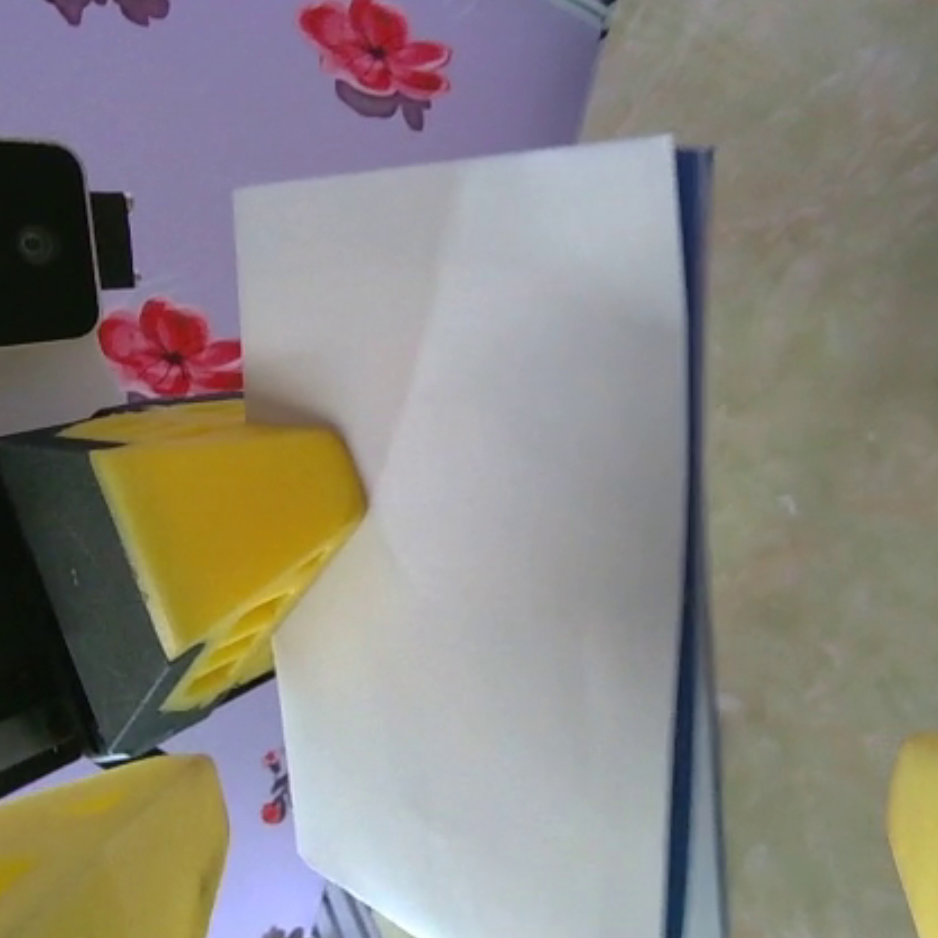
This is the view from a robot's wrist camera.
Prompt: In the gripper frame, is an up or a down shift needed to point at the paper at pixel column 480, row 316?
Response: Up.

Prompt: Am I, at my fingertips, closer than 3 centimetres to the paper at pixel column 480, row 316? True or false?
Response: False.

